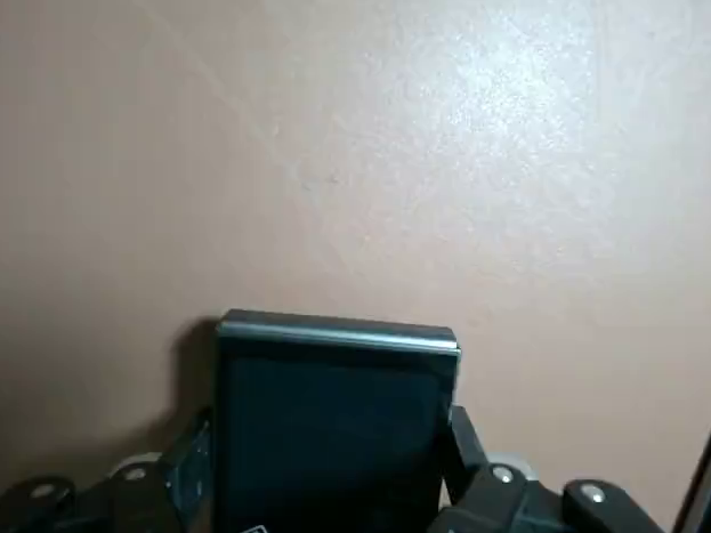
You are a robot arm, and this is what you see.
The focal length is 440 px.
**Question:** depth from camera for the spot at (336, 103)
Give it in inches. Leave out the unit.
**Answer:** 5.6

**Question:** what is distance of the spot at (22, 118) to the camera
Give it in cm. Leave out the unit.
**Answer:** 14.0

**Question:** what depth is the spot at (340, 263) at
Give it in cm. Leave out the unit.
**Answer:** 15.3

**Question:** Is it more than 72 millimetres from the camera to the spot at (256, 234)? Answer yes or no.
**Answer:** Yes.

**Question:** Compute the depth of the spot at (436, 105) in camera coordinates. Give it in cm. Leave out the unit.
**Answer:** 14.5

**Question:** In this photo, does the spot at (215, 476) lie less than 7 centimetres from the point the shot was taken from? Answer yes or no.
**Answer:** No.

